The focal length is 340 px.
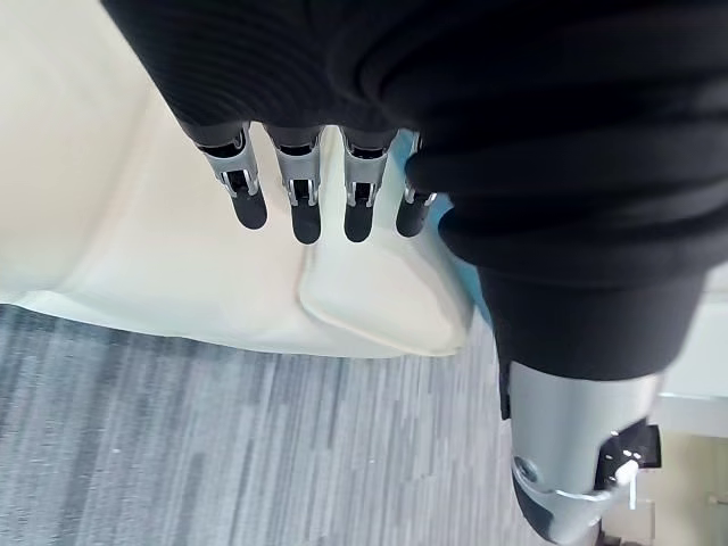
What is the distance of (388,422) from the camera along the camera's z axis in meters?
1.054

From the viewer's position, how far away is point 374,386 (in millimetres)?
1019

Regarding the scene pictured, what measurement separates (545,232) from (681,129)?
0.022m

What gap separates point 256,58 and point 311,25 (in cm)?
1.2

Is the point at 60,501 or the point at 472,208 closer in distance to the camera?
the point at 472,208

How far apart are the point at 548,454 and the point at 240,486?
771 millimetres

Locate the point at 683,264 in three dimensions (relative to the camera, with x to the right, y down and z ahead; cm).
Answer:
(4.9, -0.3, 5.4)

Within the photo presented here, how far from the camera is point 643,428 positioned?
0.079 m

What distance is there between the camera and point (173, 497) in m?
0.589

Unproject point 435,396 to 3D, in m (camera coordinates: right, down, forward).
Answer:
(0.228, 0.422, 1.284)

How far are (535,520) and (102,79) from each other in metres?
0.316

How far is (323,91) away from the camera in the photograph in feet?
0.244

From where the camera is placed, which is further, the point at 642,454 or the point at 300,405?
the point at 300,405

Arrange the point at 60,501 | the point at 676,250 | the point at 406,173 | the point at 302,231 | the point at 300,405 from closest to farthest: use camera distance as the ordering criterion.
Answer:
the point at 676,250
the point at 406,173
the point at 302,231
the point at 60,501
the point at 300,405

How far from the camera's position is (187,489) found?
0.607m

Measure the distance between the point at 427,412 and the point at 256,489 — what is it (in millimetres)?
674

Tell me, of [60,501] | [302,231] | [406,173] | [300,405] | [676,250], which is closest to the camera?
[676,250]

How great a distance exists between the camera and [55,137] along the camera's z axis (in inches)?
7.75

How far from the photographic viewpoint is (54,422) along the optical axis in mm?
475

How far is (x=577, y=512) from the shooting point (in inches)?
4.11

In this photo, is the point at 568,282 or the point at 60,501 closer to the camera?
the point at 568,282

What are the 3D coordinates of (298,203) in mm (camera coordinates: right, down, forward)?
(-34, -37, 158)

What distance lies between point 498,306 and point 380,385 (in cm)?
100.5
